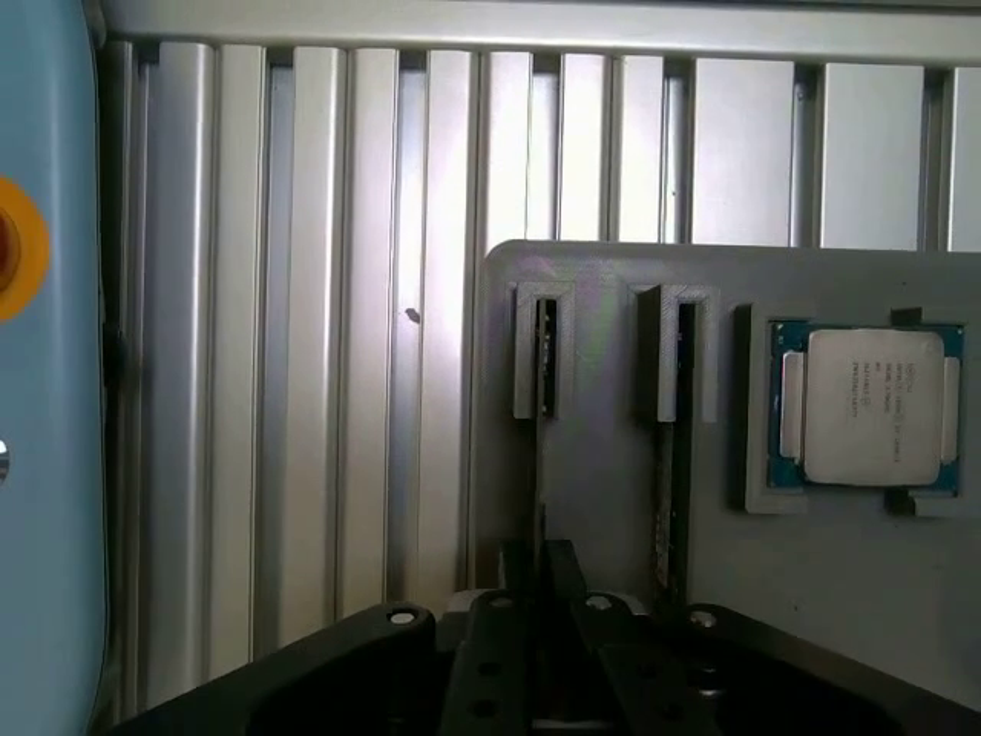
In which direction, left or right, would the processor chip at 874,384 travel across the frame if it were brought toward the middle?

Left

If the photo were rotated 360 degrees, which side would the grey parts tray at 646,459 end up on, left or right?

Right

